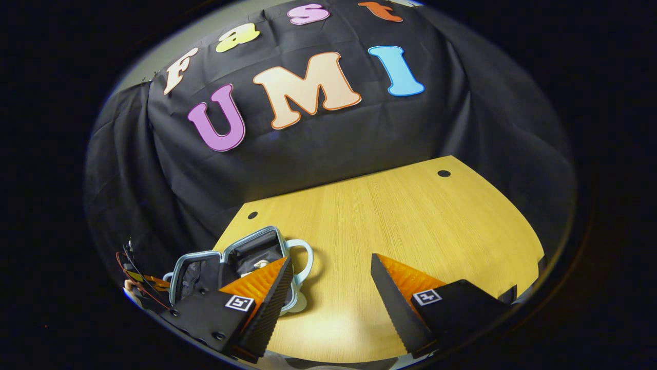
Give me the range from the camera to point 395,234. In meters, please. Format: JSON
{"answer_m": 0.40}
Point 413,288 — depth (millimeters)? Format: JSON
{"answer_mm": 80}
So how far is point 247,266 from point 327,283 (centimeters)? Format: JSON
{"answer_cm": 26}
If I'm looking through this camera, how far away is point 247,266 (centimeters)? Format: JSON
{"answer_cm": 40}
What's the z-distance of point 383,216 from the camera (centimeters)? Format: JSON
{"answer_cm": 47}
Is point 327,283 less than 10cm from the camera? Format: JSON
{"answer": false}
